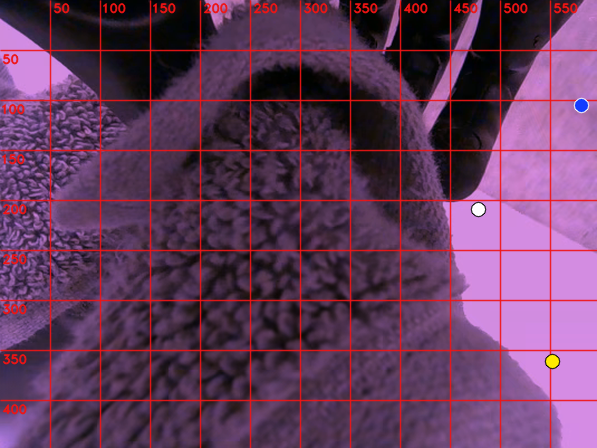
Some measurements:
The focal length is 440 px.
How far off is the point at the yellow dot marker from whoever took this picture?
Around 0.378 meters

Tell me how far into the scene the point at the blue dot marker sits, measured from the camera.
Around 0.544 meters

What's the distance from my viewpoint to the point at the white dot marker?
Around 0.581 meters

